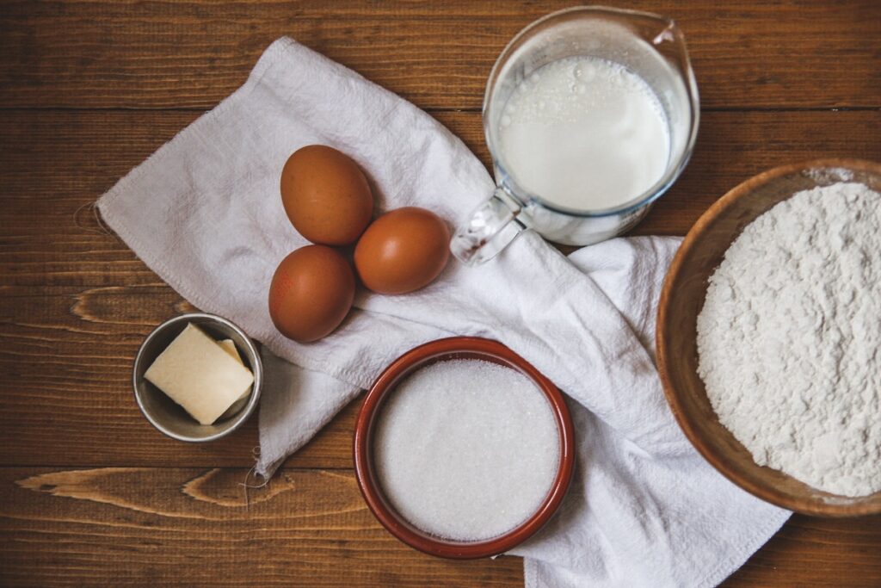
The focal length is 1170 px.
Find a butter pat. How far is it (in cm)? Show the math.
Location: (200, 374)
Endpoints: (161, 353), (239, 398)
Size in the image = sqrt((239 - 161)^2 + (398 - 353)^2) = 90 px
Real size ≈ 4.7 cm
Depth = focal length * real size / size in the image = 1170 * 4.7 / 90 = 61.1 cm
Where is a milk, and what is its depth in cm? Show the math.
Location: (584, 134)
Endpoints: (500, 121), (668, 146)
Size in the image = sqrt((668 - 500)^2 + (146 - 121)^2) = 170 px
Real size ≈ 8.7 cm
Depth = focal length * real size / size in the image = 1170 * 8.7 / 170 = 59.9 cm
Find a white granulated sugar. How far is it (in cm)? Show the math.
Location: (467, 449)
Endpoints: (373, 449), (558, 449)
Size in the image = 558 - 373 = 185 px
Real size ≈ 9.9 cm
Depth = focal length * real size / size in the image = 1170 * 9.9 / 185 = 62.6 cm
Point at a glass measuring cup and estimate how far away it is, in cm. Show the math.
Location: (552, 45)
Endpoints: (477, 263), (655, 15)
Size in the image = sqrt((655 - 477)^2 + (263 - 15)^2) = 305 px
Real size ≈ 15.5 cm
Depth = focal length * real size / size in the image = 1170 * 15.5 / 305 = 59.5 cm
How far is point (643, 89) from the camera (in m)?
0.601
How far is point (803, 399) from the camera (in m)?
0.578
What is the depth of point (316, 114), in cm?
64.2
